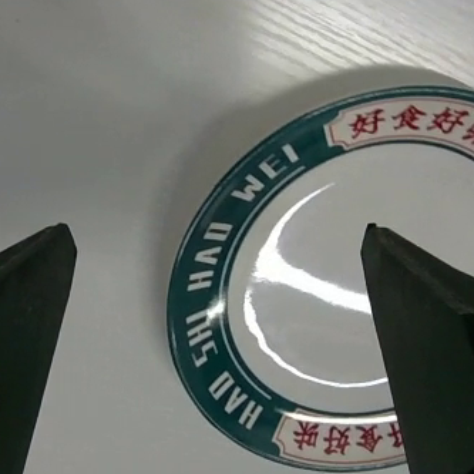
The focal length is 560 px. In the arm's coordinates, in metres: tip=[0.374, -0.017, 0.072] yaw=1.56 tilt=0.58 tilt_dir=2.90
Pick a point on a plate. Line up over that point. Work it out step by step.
Plate: at (444, 165)
Where the gripper would land: (196, 169)
Offset right in the picture ≈ 0.095 m
Offset up in the picture ≈ -0.002 m
Picture right, in the arm's axes = (cos(yaw), sin(yaw)) = (cos(1.56), sin(1.56)) = (0.011, 1.000)
Picture up, in the arm's axes = (-sin(yaw), cos(yaw)) = (-1.000, 0.011)
Move = offset right × picture right + offset up × picture up = 0.095 × (0.011, 1.000) + (-0.002) × (-1.000, 0.011) = (0.003, 0.095) m
New position = tip + move = (0.374, -0.017) + (0.003, 0.095) = (0.377, 0.078) m
Distance to move = √(0.003² + 0.095²) = 0.095 m
Already lined up (within 0.02 m)? 0.095 ≥ 0.02, so no
